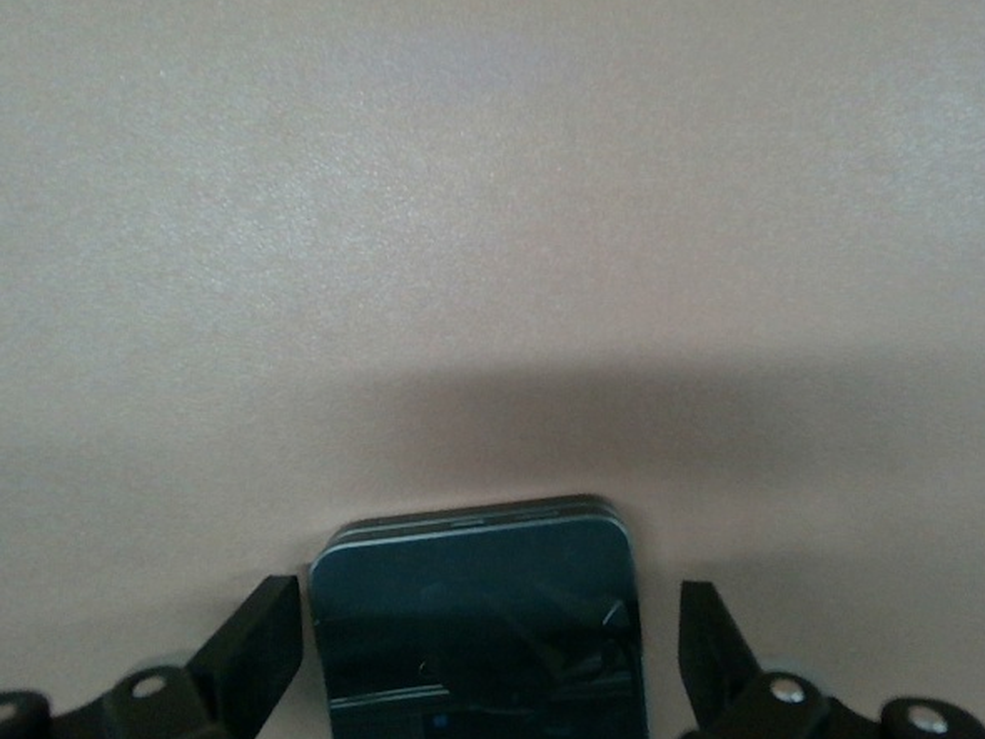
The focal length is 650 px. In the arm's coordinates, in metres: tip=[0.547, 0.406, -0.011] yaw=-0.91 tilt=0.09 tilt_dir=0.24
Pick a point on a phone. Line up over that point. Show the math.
Phone: pixel (479, 629)
Spot straight below the gripper: (495, 596)
Error right in the picture ~ -0.003 m
Error up in the picture ~ 0.000 m
Picture right, in the arm's axes = (cos(yaw), sin(yaw)) = (cos(-0.91), sin(-0.91)) = (0.614, -0.790)
Picture up, in the arm's axes = (-sin(yaw), cos(yaw)) = (0.790, 0.614)
Move = error right * picture right + error up * picture up = -0.003 * (0.614, -0.790) + 0.000 * (0.790, 0.614) = (-0.002, 0.002) m
New position = tip + move = (0.547, 0.406) + (-0.002, 0.002) = (0.545, 0.408) m
Length of the move = sqrt((-0.002)**2 + 0.002**2) = 0.003 m
Lined up to begin with (within 0.02 m)? 0.003 < 0.02, so yes
